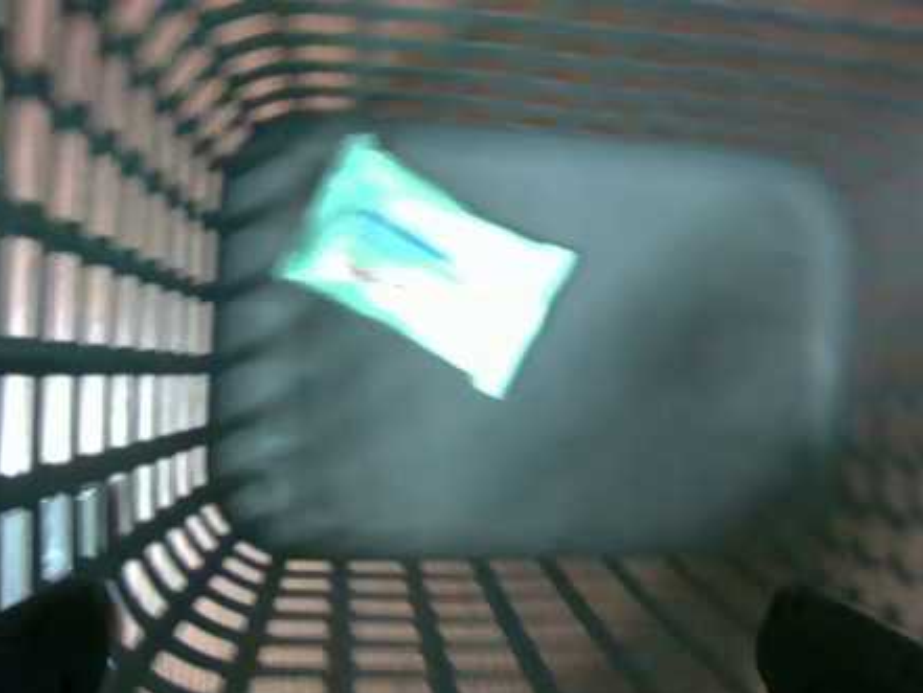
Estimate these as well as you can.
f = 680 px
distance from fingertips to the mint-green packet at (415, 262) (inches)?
Around 10.8 in, I'd say.
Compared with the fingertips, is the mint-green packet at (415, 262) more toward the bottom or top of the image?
The mint-green packet at (415, 262) is closer to the top edge than the fingertips.
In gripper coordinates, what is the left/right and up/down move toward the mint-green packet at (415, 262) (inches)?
Move the gripper 0.2 in left and 1.2 in down.
